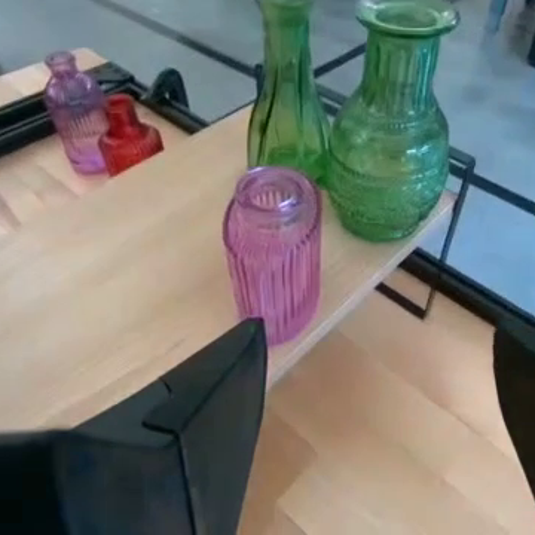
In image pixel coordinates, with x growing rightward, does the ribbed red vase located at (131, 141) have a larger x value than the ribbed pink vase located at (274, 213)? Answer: No
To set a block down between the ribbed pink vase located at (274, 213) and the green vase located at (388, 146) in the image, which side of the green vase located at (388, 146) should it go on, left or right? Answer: Left
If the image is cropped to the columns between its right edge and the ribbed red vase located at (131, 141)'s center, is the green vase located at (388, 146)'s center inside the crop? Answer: Yes
